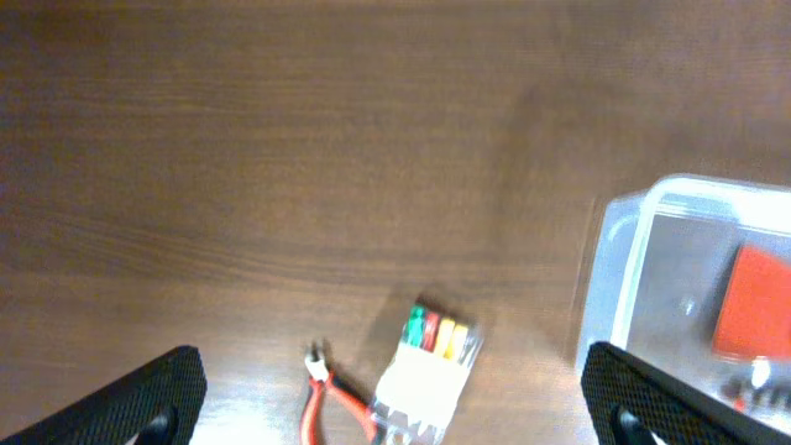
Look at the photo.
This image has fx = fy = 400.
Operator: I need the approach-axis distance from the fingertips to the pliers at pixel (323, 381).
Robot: 20.6cm.
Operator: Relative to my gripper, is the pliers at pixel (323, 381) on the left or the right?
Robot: Left.
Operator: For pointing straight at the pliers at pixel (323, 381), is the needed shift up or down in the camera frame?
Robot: Down.
